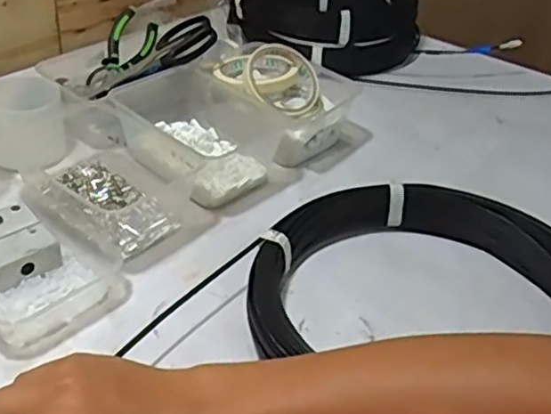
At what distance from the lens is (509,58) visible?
94.7 cm

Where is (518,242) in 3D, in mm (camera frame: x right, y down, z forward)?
(212, 31, 586)

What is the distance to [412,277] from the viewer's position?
588 mm

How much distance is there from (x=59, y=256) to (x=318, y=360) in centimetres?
26.4

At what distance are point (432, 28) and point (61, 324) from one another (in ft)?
5.376

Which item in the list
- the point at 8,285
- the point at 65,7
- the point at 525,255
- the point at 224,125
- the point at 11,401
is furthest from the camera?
the point at 65,7

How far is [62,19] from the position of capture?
1021mm

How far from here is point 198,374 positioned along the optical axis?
0.391 meters

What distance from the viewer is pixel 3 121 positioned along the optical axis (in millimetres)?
643

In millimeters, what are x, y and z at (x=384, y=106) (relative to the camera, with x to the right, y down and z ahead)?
(133, -124, 805)

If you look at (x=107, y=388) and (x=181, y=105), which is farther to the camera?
(x=181, y=105)

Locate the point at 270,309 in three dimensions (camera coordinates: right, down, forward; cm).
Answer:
(-0.4, 7.7, 49.7)

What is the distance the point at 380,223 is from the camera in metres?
0.630

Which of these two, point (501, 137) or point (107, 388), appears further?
point (501, 137)

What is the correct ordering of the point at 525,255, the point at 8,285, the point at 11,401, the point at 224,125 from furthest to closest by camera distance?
the point at 224,125, the point at 525,255, the point at 8,285, the point at 11,401

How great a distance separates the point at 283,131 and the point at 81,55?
0.273 m

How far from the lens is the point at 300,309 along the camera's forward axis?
21.39 inches

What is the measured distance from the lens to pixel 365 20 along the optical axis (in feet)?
3.384

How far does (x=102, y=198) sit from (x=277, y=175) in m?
0.190

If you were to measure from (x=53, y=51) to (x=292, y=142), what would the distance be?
538 millimetres

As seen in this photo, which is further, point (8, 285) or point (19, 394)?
point (8, 285)

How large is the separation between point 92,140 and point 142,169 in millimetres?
72

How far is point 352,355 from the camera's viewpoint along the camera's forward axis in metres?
0.397
